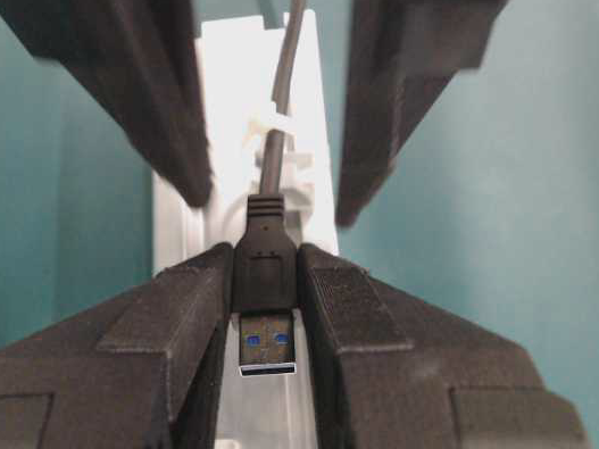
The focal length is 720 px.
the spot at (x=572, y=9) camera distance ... 28.4 cm.
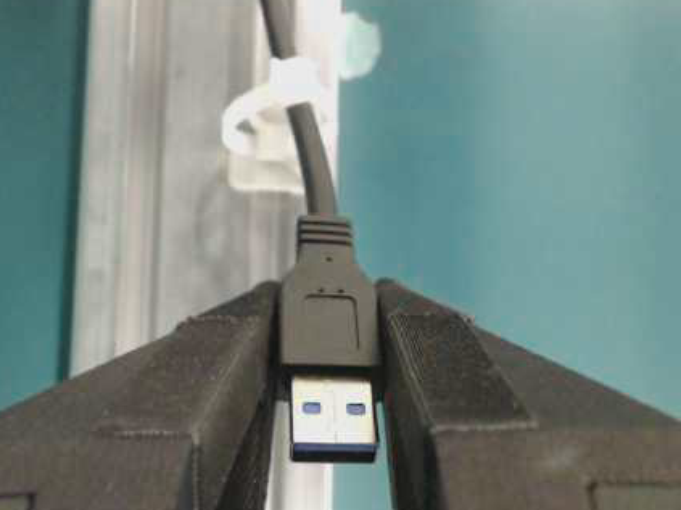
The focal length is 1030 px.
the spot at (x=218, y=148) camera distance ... 25.4 cm.
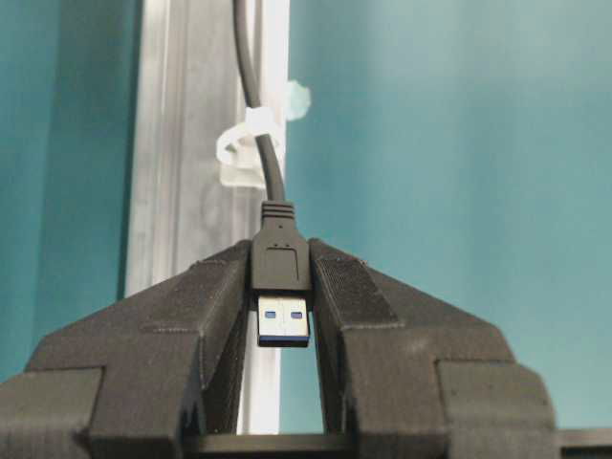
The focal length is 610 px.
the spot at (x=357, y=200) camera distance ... 26.9 cm.
